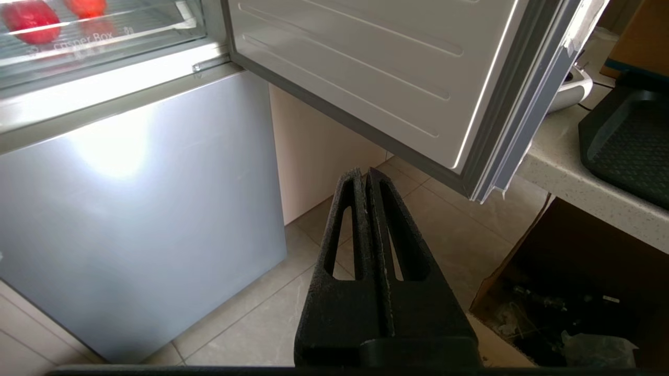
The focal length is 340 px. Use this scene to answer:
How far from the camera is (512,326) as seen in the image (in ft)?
3.617

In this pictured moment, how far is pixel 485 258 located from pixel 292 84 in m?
1.064

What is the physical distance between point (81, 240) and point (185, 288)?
34.9cm

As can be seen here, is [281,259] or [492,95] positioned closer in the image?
[492,95]

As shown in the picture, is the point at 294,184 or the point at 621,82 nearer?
the point at 621,82

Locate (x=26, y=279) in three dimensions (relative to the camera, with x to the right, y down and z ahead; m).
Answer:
(-0.588, 0.175, 0.637)

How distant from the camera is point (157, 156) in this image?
2.276 ft

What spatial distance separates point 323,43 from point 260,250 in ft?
2.569

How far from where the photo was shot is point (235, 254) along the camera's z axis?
1031 millimetres

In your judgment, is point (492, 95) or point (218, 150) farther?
point (218, 150)

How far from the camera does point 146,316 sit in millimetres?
904

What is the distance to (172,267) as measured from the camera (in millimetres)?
881

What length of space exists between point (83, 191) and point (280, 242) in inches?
25.19

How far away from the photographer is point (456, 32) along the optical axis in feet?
1.170

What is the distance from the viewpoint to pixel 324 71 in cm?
52.3

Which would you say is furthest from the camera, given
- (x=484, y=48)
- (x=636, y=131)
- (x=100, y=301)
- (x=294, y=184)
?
(x=294, y=184)

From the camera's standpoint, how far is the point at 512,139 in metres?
0.387

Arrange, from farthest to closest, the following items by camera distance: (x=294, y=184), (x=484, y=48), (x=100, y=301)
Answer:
(x=294, y=184), (x=100, y=301), (x=484, y=48)

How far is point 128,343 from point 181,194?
488 mm

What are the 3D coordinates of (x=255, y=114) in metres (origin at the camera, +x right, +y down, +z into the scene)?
(-0.193, -0.175, 0.813)

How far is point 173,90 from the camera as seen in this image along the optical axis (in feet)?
2.177

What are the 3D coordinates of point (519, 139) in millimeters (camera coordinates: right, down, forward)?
(223, -58, 407)

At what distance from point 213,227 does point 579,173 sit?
812 millimetres
